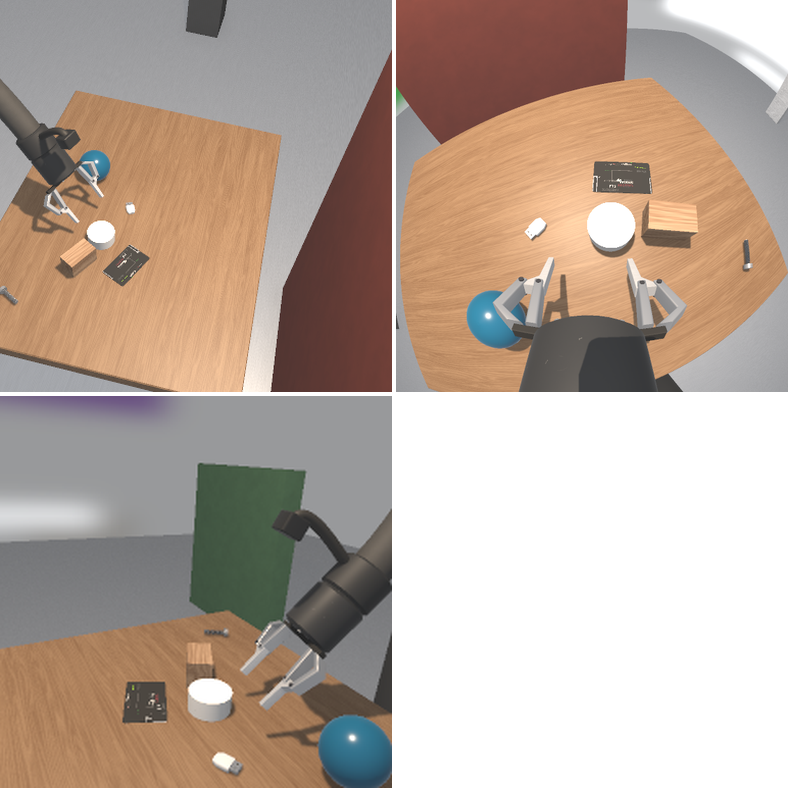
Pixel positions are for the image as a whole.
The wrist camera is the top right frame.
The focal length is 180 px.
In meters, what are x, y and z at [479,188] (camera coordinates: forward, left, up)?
(0.272, 0.193, 0.013)

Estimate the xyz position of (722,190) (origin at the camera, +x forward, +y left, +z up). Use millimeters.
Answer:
(246, -215, 10)

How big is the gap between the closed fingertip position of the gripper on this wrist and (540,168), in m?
0.174

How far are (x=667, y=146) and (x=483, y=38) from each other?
1.735 ft

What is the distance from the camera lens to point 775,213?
0.922 metres

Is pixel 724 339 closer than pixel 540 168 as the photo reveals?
No

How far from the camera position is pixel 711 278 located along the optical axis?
190 millimetres

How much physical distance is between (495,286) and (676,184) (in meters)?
0.299

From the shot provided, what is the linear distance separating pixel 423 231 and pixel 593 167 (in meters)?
0.346

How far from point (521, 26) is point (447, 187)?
1.441 feet

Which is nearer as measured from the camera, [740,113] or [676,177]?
[676,177]

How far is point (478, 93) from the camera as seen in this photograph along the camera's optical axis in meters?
0.422

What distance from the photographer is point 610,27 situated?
37.8 cm

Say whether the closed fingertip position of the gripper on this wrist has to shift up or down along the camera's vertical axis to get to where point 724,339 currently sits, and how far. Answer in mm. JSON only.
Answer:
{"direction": "down", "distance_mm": 765}

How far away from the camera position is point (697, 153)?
0.281 meters

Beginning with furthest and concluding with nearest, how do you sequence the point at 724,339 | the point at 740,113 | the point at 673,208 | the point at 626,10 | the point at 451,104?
the point at 740,113
the point at 724,339
the point at 451,104
the point at 626,10
the point at 673,208

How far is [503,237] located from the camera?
23.2 cm

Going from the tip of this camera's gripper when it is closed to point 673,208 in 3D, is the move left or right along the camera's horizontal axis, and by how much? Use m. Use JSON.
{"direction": "right", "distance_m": 0.095}

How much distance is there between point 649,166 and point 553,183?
14.9 cm

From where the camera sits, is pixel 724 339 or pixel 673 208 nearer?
pixel 673 208

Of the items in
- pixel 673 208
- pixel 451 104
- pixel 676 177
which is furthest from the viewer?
pixel 451 104

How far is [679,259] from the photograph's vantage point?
20.7 centimetres

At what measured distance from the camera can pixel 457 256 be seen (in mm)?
220

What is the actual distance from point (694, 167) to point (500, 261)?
331mm

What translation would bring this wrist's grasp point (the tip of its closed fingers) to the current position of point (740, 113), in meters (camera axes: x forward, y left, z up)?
(1.284, -1.724, 1.027)

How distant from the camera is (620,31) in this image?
39.7cm

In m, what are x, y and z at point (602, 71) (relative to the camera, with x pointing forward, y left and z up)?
(0.517, -0.037, 0.423)
